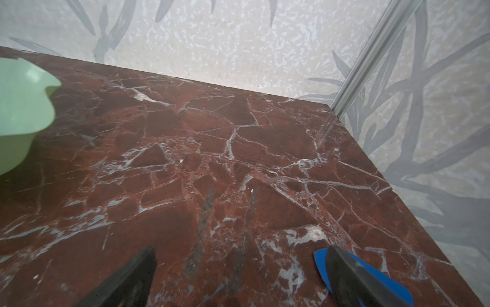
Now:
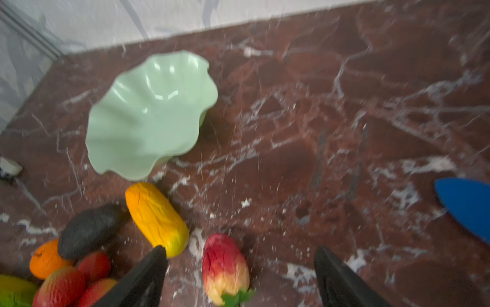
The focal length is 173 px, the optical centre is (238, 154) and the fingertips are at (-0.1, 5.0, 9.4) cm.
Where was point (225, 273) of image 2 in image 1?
out of view
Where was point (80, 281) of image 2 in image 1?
out of view
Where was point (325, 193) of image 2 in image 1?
[202, 284]
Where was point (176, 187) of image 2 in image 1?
out of view
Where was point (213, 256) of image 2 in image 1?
out of view
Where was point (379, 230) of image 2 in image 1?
out of view
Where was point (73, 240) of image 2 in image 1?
out of view
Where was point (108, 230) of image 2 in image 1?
out of view
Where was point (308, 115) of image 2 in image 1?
[195, 172]
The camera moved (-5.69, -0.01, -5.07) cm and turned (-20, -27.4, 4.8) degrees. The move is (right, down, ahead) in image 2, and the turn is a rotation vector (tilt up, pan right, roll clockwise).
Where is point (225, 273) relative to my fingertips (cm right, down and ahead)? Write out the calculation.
In image 1: out of view, so can't triangulate
Estimated depth ≈ 17.5 cm
Right of the camera ≈ -1.3 cm
Down from the camera ≈ 11.2 cm
Offset = (right, down, depth) - fingertips = (-1.3, 11.2, 17.5) - (-0.1, 5.0, 9.4) = (-1.2, 6.2, 8.1) cm
Would closing now pinch that exact spot? no
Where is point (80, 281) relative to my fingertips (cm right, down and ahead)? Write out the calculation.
In image 1: out of view, so can't triangulate
Estimated depth ≈ 19.2 cm
Right of the camera ≈ -17.7 cm
Down from the camera ≈ 13.3 cm
Offset = (right, down, depth) - fingertips = (-17.7, 13.3, 19.2) - (-0.1, 5.0, 9.4) = (-17.6, 8.3, 9.8) cm
Would closing now pinch that exact spot? no
